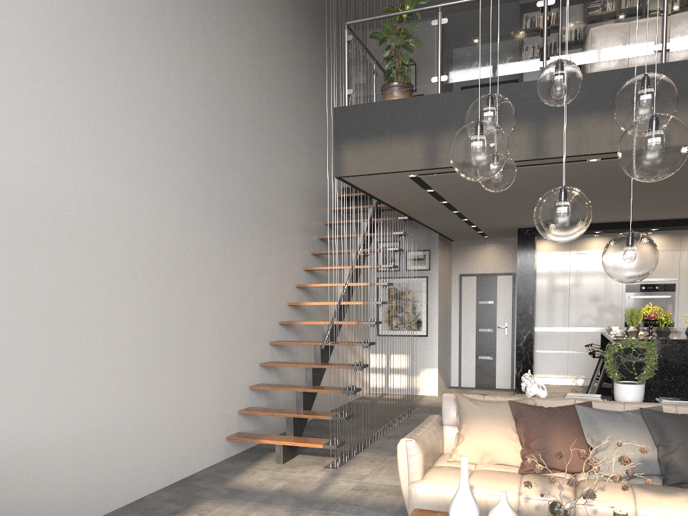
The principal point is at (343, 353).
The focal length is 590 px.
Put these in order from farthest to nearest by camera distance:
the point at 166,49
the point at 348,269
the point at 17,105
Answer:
the point at 348,269 > the point at 166,49 > the point at 17,105

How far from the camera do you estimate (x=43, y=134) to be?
12.2 ft

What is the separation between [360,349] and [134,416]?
543 cm

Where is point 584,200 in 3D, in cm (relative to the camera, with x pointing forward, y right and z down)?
(244, 100, -64)

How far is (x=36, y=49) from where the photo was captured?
367cm

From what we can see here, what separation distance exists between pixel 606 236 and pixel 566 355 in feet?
6.09

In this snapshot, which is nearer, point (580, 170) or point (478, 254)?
point (580, 170)

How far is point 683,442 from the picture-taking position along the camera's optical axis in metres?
3.69

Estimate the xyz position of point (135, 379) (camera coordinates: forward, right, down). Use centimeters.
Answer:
(458, -163, 20)

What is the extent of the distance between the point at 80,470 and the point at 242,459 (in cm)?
194

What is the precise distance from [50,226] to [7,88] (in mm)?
821

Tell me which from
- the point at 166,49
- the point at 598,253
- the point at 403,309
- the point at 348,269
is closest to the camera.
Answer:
the point at 166,49

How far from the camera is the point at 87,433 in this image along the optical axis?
414 centimetres

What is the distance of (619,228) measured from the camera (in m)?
8.30

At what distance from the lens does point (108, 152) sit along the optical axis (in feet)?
14.0

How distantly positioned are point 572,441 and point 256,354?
3.53 m

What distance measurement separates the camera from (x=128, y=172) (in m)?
4.46

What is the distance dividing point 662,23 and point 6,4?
445 centimetres

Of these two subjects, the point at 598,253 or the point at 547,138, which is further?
the point at 598,253

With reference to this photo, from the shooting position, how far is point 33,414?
12.2ft

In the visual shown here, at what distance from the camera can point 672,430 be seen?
12.3 feet

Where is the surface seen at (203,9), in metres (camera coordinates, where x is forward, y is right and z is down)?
(5.32, -1.27, -3.12)

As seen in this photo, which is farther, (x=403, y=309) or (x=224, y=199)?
(x=403, y=309)
